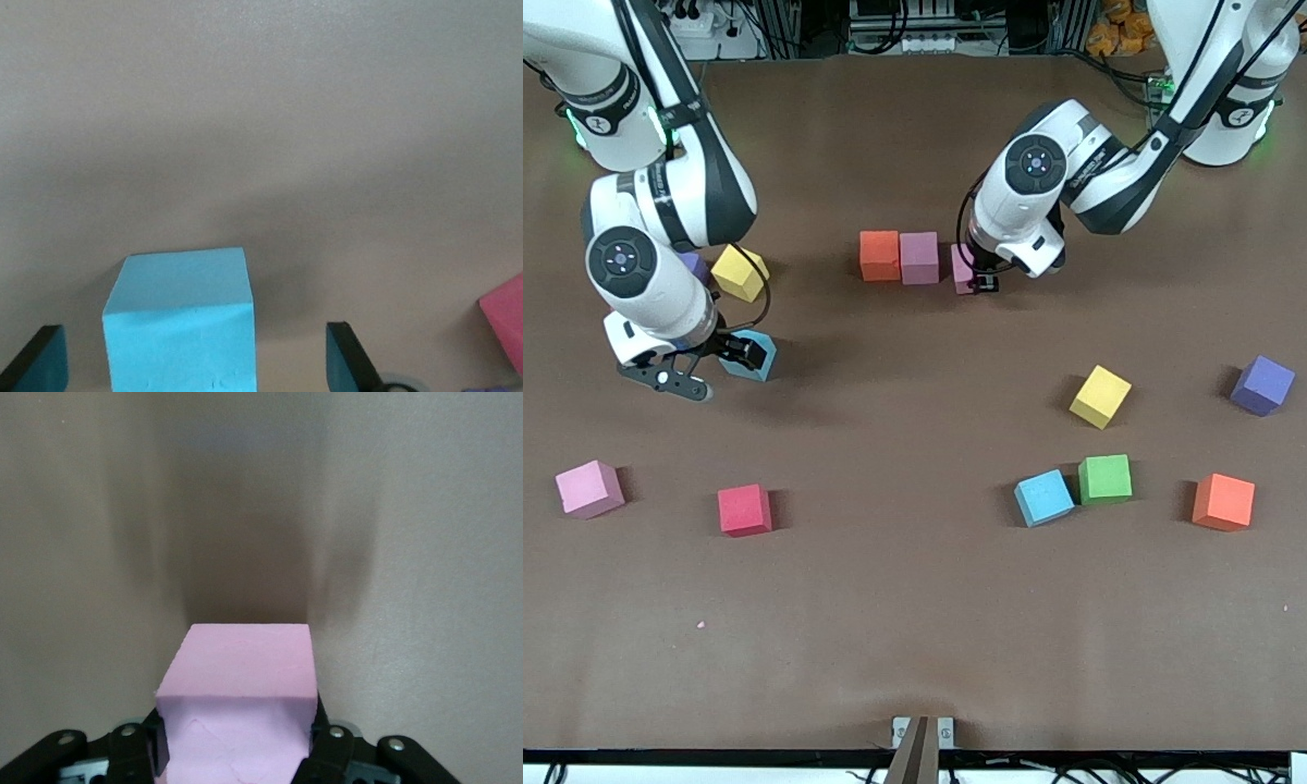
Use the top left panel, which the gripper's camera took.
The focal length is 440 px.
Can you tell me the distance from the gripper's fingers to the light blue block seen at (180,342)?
1.9cm

